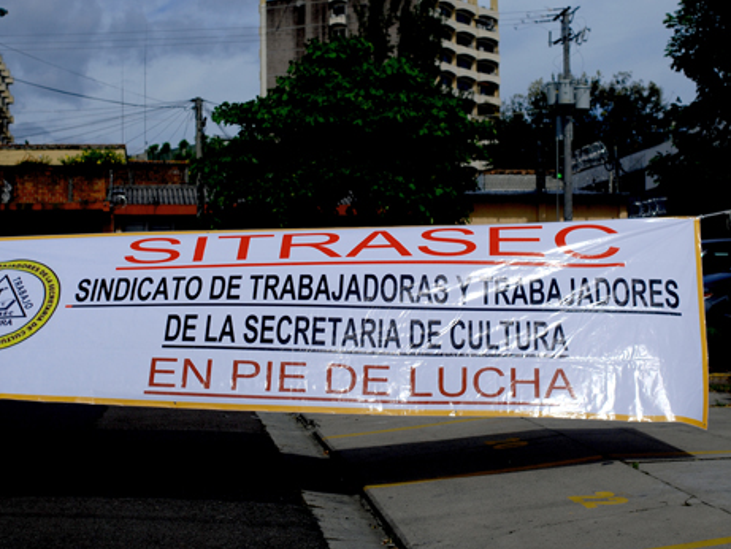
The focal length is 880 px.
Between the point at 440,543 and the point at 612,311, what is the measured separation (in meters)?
2.13

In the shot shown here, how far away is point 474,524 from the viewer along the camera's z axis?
5790 millimetres

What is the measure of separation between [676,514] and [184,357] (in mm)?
3502

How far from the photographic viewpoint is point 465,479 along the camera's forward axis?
22.7 ft

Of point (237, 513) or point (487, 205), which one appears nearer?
point (237, 513)

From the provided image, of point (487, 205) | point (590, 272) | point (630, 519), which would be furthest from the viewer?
point (487, 205)

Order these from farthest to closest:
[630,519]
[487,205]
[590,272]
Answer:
[487,205]
[590,272]
[630,519]

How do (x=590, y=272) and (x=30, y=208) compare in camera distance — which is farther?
(x=30, y=208)

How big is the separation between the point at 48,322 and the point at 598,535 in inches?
166

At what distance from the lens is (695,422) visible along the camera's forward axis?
617cm

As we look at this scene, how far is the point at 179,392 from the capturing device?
6361 millimetres

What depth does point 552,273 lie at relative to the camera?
6.56 m

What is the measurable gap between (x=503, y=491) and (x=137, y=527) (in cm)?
260

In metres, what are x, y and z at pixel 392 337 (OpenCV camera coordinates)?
(0.20, 0.45, 6.41)

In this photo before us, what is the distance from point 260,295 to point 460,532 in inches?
89.0

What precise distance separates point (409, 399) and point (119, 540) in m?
2.13

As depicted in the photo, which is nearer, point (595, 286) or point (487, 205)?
point (595, 286)

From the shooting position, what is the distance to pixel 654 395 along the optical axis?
20.3ft

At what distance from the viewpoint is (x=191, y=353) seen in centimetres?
647

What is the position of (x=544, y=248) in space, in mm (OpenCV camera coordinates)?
(1365, -200, 6711)

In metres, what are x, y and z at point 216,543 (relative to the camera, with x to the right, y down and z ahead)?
(-0.92, 1.66, 5.46)

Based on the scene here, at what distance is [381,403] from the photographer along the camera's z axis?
6222 millimetres

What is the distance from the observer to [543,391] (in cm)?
620
